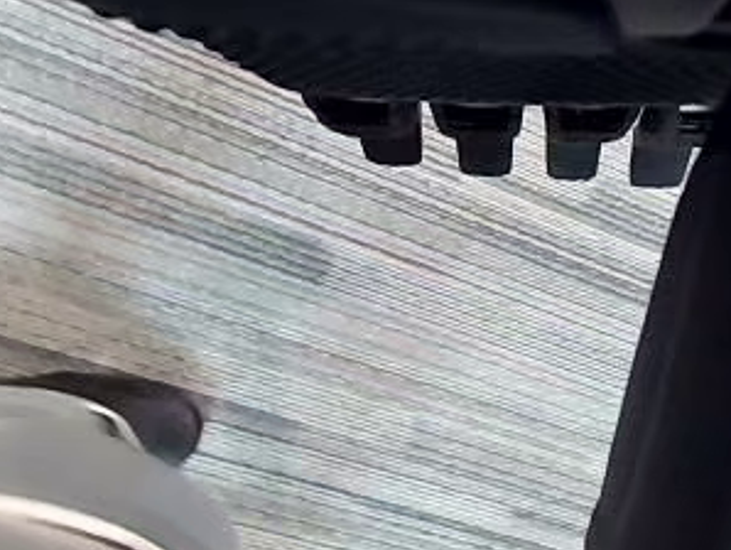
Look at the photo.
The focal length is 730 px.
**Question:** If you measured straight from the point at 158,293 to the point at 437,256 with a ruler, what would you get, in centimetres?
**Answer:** 18.3 centimetres.

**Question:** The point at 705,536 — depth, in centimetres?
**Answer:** 4.1 centimetres.

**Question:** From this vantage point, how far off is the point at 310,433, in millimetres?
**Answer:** 528 millimetres.

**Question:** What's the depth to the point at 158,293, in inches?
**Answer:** 20.4 inches.

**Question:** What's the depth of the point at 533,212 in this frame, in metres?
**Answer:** 0.541 metres.

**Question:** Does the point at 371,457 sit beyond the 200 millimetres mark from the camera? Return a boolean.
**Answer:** True

